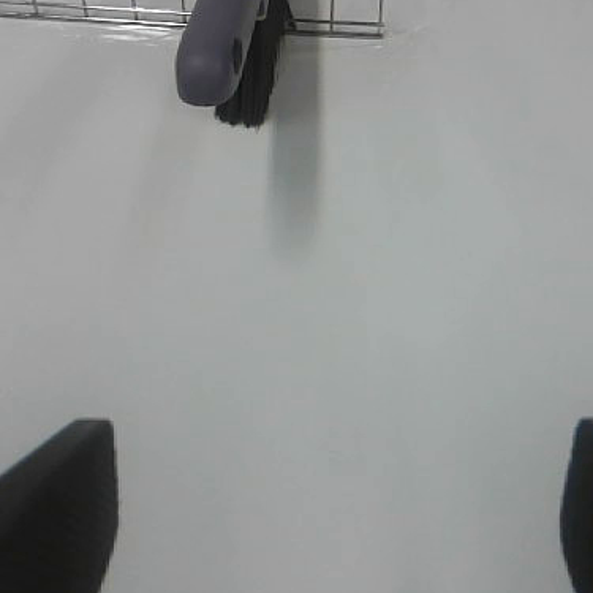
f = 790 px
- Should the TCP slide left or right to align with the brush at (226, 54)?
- left
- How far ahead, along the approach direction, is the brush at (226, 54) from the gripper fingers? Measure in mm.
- roughly 273 millimetres
